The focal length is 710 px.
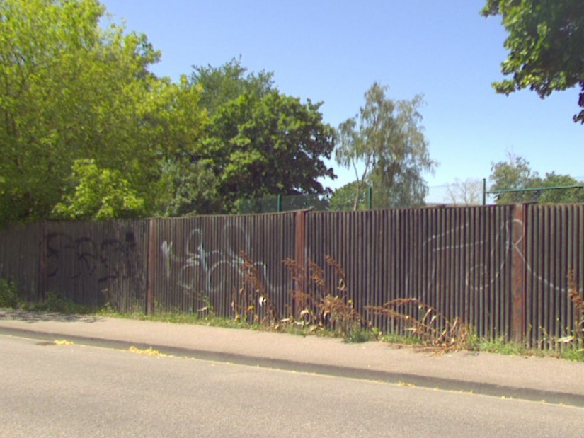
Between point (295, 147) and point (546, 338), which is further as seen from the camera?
point (295, 147)

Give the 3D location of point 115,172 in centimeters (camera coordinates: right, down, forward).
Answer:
(-476, -123, 1949)

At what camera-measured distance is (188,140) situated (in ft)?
67.4

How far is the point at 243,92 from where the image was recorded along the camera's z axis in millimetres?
69941

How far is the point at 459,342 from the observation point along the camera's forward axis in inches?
408

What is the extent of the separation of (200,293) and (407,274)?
4.68 metres

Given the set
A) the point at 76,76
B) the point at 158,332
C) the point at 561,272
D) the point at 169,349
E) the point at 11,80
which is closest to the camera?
the point at 561,272

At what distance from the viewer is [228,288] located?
530 inches

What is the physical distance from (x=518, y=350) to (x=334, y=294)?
341cm

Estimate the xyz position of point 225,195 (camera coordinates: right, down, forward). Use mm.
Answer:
(-6067, -2077, 65342)

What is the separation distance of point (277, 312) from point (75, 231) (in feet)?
20.8

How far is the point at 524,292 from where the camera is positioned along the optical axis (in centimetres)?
984

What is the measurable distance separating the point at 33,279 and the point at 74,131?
3.73 meters

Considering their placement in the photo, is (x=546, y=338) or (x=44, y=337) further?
(x=44, y=337)

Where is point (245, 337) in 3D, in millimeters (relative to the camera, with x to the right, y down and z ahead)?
(-767, 1899, 11703)

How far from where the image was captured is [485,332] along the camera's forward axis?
10.2 m

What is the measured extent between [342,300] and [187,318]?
143 inches

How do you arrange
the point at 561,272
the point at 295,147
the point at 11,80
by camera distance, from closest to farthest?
the point at 561,272
the point at 11,80
the point at 295,147

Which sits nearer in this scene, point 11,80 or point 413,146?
point 11,80

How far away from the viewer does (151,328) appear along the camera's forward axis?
43.1ft

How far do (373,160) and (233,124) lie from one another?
18.2 metres

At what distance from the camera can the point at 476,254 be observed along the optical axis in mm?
10383

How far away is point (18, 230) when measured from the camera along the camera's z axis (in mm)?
17783
